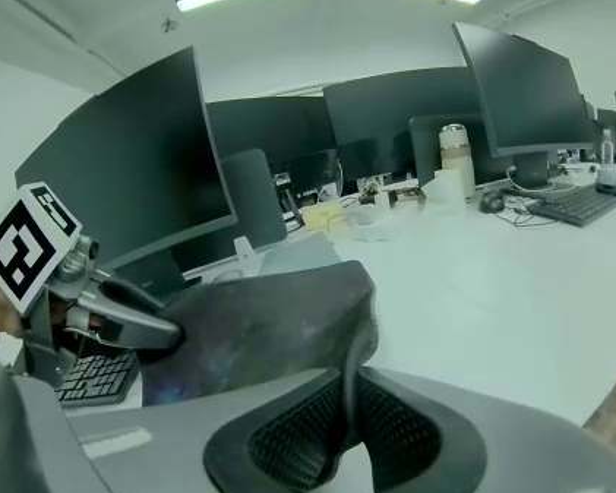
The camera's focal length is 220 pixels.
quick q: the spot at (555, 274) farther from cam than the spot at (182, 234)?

No

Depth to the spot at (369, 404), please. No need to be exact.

3 in

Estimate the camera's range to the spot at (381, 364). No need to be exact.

6 in

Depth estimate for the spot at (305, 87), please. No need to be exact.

109 in

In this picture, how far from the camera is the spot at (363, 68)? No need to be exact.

107 in

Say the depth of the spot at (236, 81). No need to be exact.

106 in

